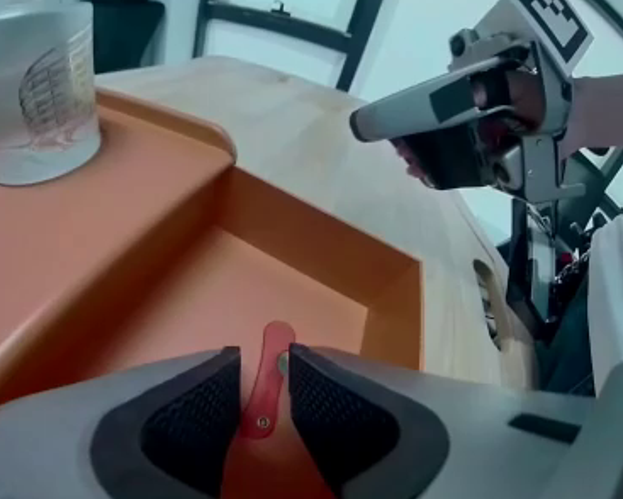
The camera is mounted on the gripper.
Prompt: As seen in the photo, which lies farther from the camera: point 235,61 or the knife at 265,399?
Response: That's point 235,61.

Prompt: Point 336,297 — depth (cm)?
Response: It's roughly 17.6 cm from the lens.

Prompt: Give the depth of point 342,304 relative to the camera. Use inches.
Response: About 6.9 in from the camera.

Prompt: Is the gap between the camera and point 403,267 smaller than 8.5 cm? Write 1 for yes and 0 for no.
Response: 0

